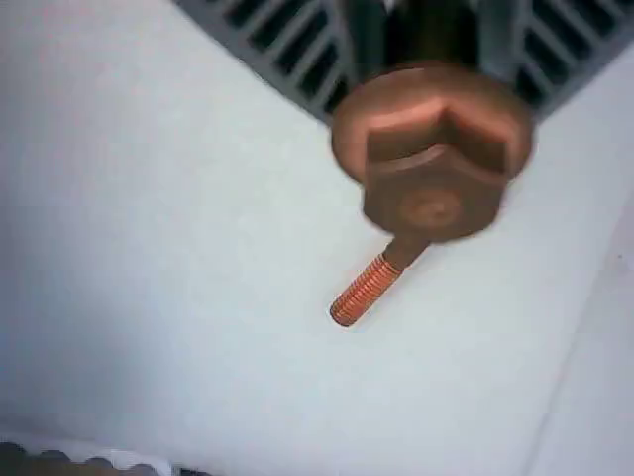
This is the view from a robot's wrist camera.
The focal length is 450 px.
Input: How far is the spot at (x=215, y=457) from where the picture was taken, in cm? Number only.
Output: 26.3
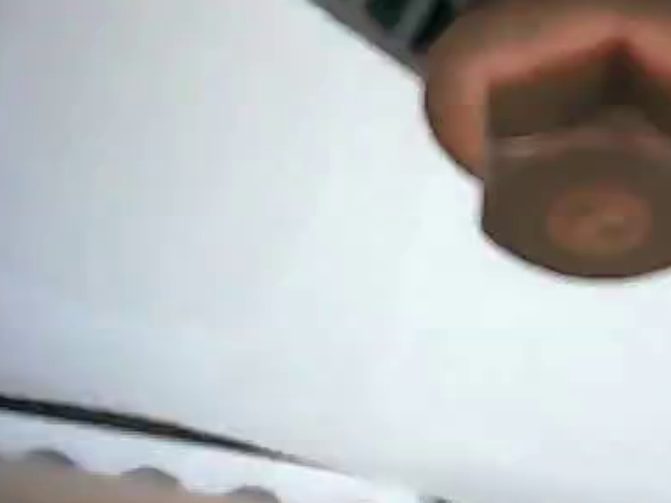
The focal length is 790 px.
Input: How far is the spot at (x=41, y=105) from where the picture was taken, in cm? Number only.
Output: 27.1
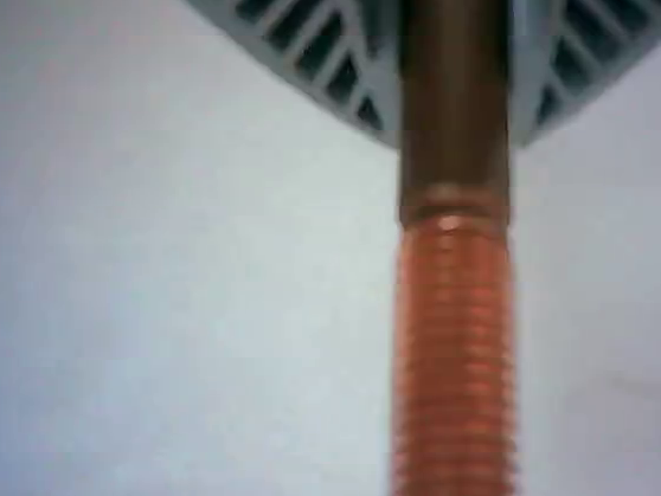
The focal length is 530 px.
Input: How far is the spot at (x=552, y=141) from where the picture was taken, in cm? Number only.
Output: 16.7
